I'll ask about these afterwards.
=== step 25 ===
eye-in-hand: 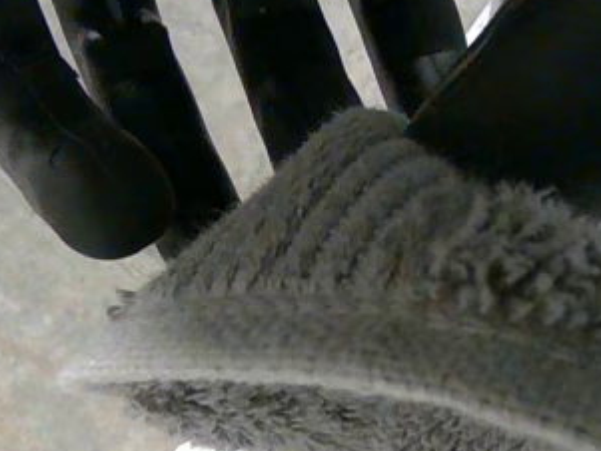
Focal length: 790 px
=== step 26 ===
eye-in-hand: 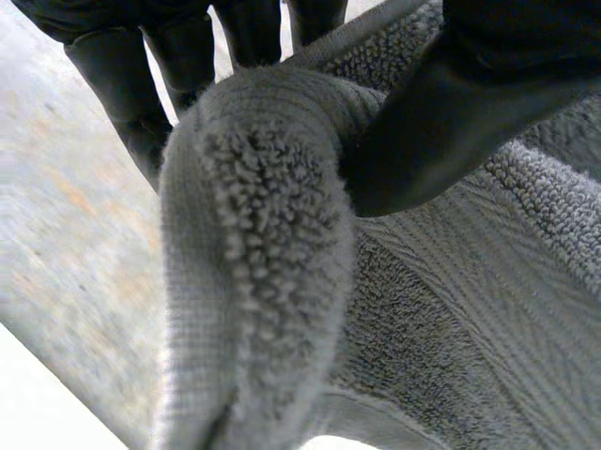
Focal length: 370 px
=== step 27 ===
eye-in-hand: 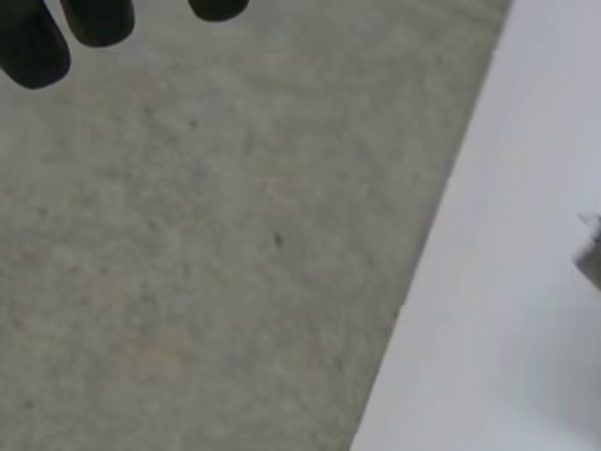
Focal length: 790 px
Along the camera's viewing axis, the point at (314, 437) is 22 inches out.
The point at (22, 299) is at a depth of 20 inches.
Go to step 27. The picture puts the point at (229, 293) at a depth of 21 inches.
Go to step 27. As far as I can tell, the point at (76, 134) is 21 inches from the camera.
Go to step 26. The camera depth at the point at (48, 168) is 25 inches.
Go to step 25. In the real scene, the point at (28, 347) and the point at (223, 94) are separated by 11 inches, point to point.
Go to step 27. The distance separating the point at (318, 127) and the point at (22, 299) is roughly 9 inches.
